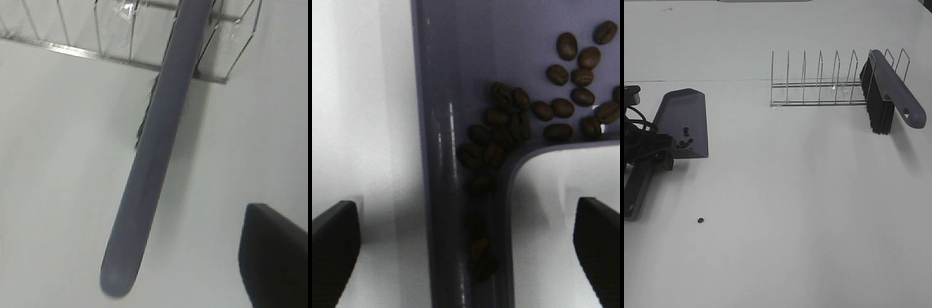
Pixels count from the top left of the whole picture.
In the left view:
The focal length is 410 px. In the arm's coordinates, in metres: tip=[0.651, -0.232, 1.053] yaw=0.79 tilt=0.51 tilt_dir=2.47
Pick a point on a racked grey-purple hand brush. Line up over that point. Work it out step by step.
Racked grey-purple hand brush: at (161, 133)
Going straight down, the gripper lands at: (127, 204)
Error right in the image ≈ 0.027 m
Error up in the image ≈ 0.056 m
Image right, in the arm's axes = (cos(yaw), sin(yaw)) = (cos(0.79), sin(0.79)) = (0.704, 0.710)
Image up, in the arm's axes = (-sin(yaw), cos(yaw)) = (-0.710, 0.704)
Move = error right × image right + error up × image up = 0.027 × (0.704, 0.710) + 0.056 × (-0.710, 0.704) = (-0.021, 0.059) m
Target = tip + move = (0.651, -0.232) + (-0.021, 0.059) = (0.630, -0.173) m
Distance to move = √((-0.021)² + 0.059²) = 0.063 m
Lined up to begin with (within 0.02 m)? 0.063 ≥ 0.02, so no
